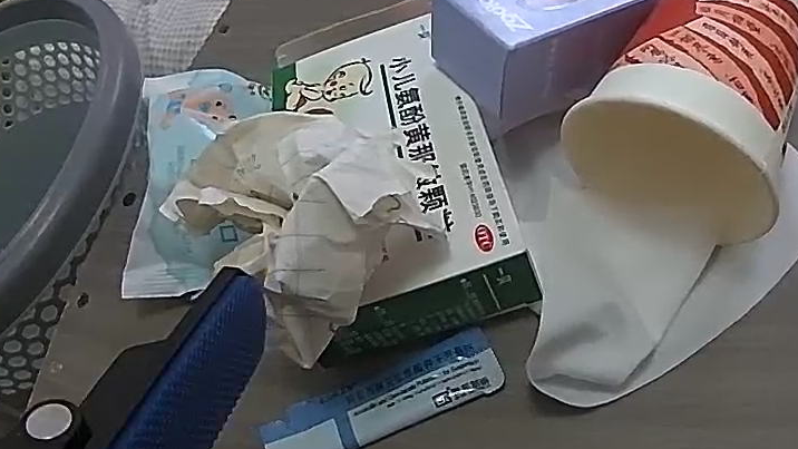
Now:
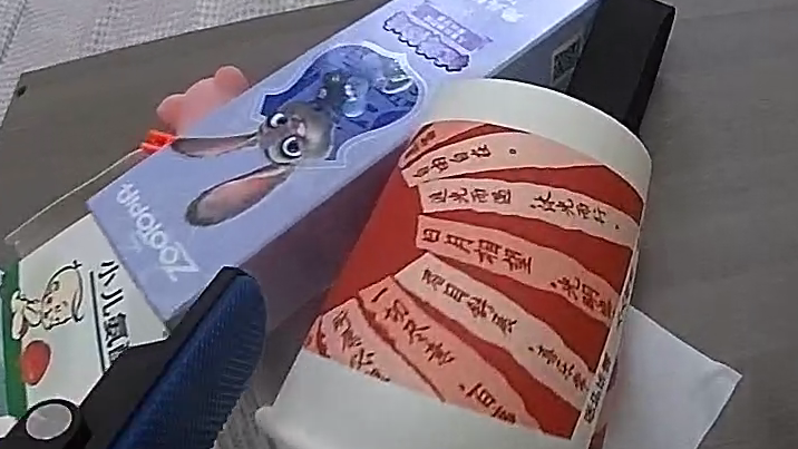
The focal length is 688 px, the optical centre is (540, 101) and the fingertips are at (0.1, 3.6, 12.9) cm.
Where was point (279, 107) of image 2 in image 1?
out of view
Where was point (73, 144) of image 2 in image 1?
[310, 11]
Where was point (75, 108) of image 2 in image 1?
out of view
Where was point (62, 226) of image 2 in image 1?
[341, 41]
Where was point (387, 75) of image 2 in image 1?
out of view
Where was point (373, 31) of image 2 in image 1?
out of view
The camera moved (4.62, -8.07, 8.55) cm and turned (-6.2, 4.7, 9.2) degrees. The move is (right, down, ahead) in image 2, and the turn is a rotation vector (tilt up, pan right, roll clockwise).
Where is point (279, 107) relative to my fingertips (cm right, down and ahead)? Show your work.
Same point in image 1: out of view, so can't triangulate
Depth by eye ≈ 16.4 cm
Right of the camera ≈ -6.6 cm
Down from the camera ≈ 0.1 cm
Offset = (right, down, depth) - fingertips = (-6.6, 0.1, 16.4) - (0.1, 3.6, 12.9) = (-6.7, -3.5, 3.5) cm
Between the fingers? no
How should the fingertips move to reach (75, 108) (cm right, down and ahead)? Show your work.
Same point in image 1: out of view, so can't triangulate
Depth by eye ≈ 25.7 cm
Right of the camera ≈ -20.9 cm
Down from the camera ≈ 0.3 cm
Offset = (right, down, depth) - fingertips = (-20.9, 0.3, 25.7) - (0.1, 3.6, 12.9) = (-21.0, -3.3, 12.8) cm
Between the fingers? no
